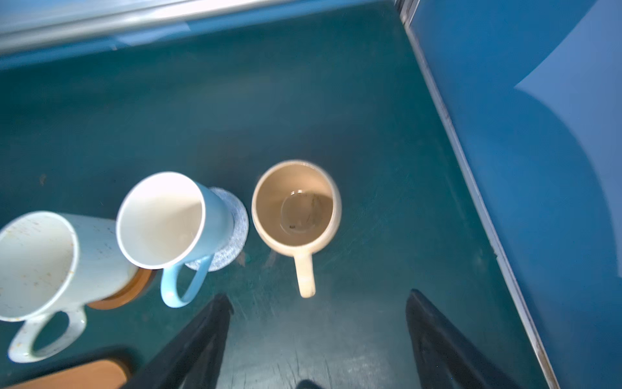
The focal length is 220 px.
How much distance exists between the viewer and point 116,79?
1.247 ft

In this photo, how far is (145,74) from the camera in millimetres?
382

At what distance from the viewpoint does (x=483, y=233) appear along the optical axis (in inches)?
11.84

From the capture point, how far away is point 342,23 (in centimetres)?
40.5

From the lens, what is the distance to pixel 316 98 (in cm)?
36.3

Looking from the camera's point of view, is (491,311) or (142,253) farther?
(491,311)

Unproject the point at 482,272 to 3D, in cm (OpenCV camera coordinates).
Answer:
(22.3, 11.4, 28.7)

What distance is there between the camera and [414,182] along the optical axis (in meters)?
0.32

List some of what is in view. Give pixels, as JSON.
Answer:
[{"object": "grey rope coaster", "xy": [232, 229]}]

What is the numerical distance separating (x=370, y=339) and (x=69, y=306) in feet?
1.06

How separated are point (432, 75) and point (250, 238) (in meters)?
0.38

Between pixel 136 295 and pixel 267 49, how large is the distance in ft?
1.32

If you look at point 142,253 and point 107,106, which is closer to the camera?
point 142,253

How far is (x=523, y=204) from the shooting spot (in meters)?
0.26

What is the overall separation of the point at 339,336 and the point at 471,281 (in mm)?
184

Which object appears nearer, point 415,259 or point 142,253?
point 142,253

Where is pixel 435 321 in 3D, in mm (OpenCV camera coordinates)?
(41, 45, 74)

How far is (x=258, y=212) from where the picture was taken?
8.85 inches
